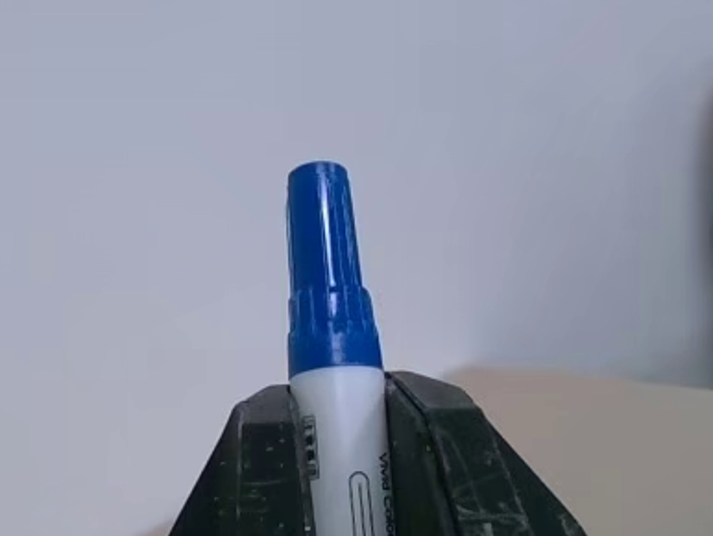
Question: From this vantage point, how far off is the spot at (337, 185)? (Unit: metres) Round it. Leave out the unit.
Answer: 0.11

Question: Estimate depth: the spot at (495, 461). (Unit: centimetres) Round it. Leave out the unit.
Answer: 7

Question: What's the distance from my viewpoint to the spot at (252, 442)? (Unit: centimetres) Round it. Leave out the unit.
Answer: 8

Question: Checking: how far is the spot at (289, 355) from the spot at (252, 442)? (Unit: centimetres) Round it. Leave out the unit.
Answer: 2

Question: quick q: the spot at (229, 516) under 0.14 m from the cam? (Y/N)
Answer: Y.

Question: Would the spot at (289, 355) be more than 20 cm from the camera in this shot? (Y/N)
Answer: N.

